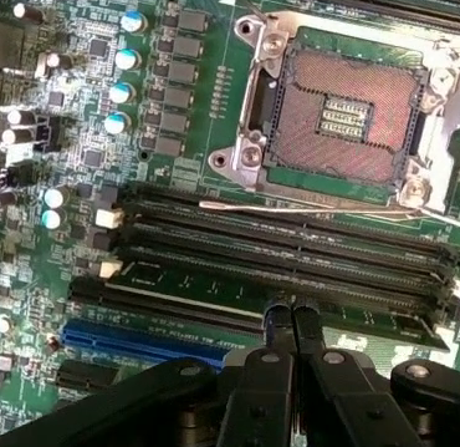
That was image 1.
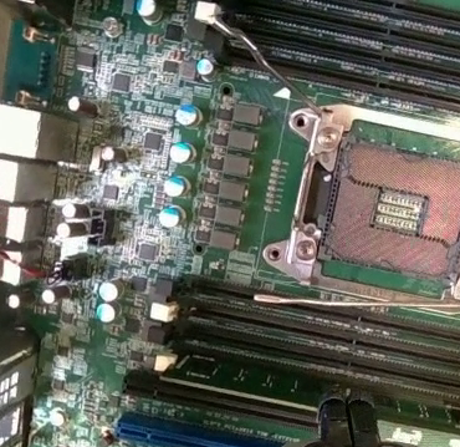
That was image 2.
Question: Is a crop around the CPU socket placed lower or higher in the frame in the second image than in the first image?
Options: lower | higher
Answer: lower

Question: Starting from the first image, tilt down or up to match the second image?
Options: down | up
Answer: up

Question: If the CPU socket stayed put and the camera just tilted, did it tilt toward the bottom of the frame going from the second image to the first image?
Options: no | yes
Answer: yes

